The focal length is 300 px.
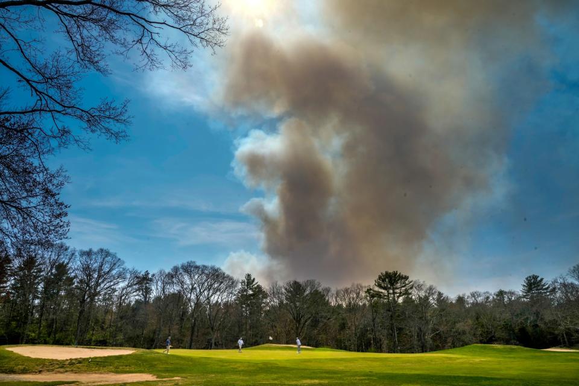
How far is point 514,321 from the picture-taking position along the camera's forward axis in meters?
69.5

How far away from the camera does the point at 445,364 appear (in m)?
25.8

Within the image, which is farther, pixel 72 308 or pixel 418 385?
pixel 72 308

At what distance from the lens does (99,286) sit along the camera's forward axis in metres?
55.0

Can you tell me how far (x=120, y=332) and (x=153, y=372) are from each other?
60.1 m

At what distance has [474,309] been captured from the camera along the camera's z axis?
256 ft

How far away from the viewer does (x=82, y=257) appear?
5453 cm

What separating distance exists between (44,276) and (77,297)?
671 cm

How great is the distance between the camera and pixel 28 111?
819 cm

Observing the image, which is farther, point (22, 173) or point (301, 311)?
point (301, 311)

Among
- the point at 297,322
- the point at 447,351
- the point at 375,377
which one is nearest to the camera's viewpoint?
the point at 375,377

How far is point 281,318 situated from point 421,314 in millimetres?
33981

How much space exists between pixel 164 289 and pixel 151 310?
5379 millimetres

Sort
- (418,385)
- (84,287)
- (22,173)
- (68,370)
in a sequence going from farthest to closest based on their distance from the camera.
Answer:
(84,287) → (68,370) → (418,385) → (22,173)

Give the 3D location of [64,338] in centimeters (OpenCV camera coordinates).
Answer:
(-4128, 2665, 5494)

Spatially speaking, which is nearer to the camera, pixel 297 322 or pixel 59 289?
pixel 59 289

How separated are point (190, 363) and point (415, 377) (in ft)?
53.4

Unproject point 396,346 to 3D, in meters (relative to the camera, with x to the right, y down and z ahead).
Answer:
(24.03, 34.46, 67.12)

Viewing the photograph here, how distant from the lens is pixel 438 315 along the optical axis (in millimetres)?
72812

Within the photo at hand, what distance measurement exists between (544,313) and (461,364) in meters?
61.7

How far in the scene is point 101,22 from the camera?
785cm

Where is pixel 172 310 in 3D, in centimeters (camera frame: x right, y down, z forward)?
(-2810, 2839, 7200)

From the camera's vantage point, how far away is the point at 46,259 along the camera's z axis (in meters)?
48.4
